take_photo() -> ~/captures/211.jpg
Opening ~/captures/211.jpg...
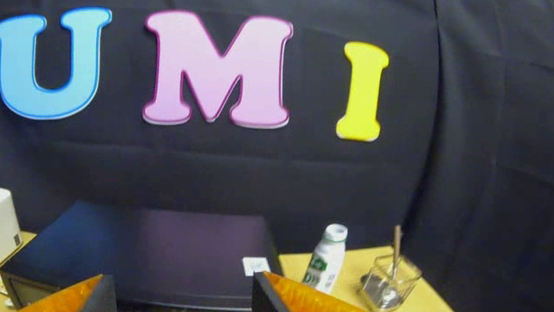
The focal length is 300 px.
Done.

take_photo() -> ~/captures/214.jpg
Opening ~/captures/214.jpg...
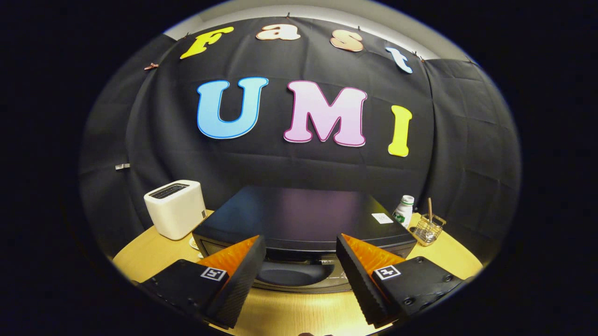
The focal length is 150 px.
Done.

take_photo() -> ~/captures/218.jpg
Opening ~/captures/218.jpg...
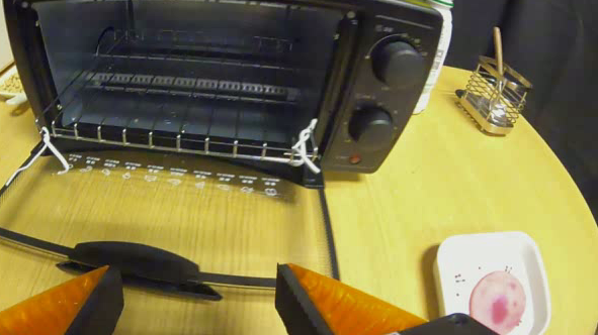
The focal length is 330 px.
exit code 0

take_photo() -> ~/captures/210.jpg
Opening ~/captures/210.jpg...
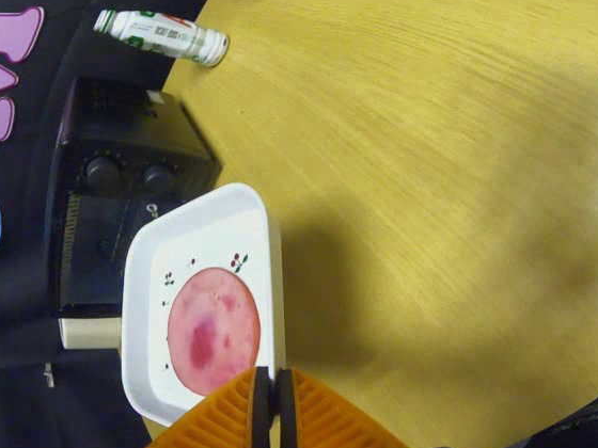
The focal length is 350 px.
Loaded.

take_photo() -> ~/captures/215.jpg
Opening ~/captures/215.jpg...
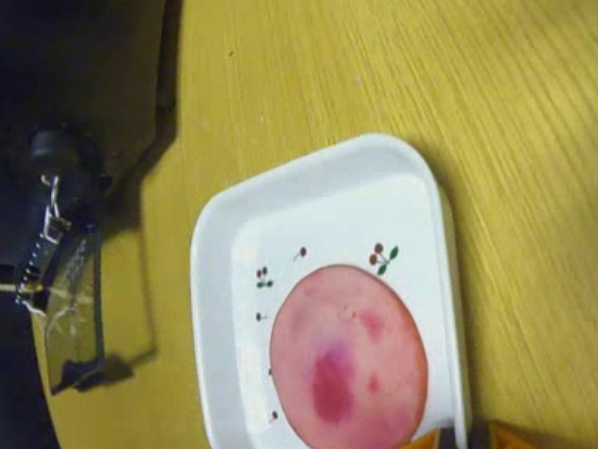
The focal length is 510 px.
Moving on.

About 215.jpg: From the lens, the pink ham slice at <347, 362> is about 186 mm away.
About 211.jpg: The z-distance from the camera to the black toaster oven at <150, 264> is 273 mm.
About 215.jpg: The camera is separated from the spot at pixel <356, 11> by 211 mm.
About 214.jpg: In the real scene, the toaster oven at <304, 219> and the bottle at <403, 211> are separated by 301 mm, point to point.
